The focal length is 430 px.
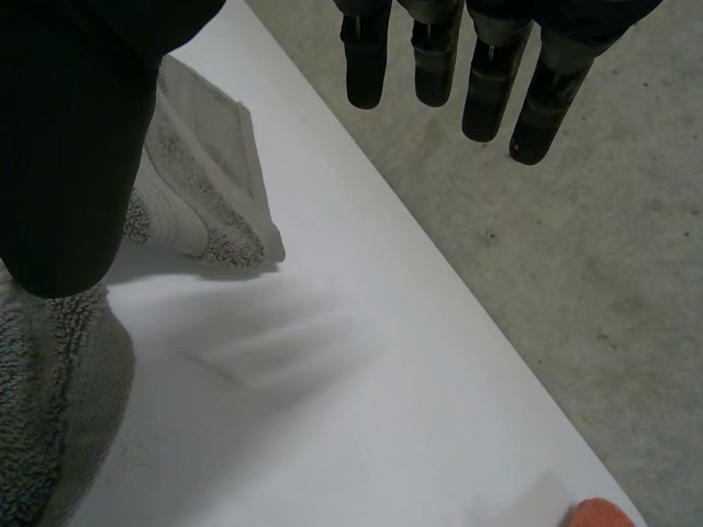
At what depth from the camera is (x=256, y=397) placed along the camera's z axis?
0.779 feet

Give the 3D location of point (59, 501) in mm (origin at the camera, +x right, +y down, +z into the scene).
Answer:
(-96, 80, 143)

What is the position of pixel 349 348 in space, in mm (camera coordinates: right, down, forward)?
(2, 67, 329)

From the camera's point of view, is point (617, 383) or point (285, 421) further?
point (617, 383)

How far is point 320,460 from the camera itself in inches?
9.47

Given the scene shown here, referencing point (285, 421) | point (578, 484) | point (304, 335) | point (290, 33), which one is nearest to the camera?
point (285, 421)

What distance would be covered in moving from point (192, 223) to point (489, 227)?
19.39 inches

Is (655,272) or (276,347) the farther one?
(655,272)

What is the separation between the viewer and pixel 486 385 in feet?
1.538

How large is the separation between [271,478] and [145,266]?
13.3 cm

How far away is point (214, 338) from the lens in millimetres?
245

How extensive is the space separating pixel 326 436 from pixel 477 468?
16.2 centimetres

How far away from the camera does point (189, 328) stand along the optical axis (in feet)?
0.778

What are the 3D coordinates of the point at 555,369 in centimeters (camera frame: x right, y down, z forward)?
(29.7, 15.7, 61.6)

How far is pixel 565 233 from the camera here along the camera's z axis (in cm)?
59.8

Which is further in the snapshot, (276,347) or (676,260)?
(676,260)

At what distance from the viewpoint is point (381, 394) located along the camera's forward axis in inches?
12.60

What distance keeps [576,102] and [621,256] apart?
215 millimetres

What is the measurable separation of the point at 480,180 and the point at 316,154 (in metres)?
0.258

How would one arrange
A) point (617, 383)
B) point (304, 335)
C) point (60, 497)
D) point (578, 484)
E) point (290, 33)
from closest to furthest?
point (60, 497) < point (304, 335) < point (578, 484) < point (617, 383) < point (290, 33)

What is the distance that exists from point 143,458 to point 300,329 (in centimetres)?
13.9

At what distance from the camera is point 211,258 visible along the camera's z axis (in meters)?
0.279

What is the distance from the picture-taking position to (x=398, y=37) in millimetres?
697
